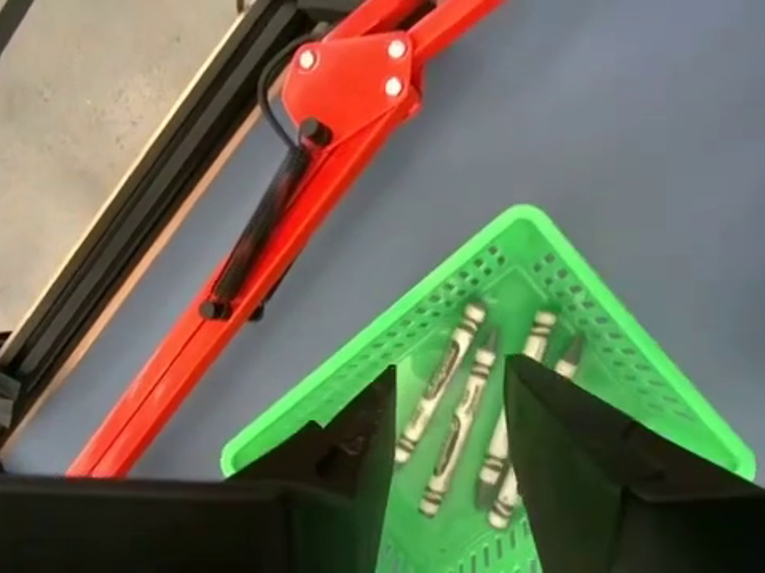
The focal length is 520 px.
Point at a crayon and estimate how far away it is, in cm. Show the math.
Position in the image: (466, 331)
Edges: (398, 463), (479, 304)
Apparent size = √((479 - 398)² + (463 - 304)²) = 178 px
True size ≈ 8.1 cm
Distance from the camera = focal length × true size / apparent size = 520 × 8.1 / 178 = 23.7 cm
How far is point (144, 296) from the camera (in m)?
0.271
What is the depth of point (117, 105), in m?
1.261
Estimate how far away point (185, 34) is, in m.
1.212
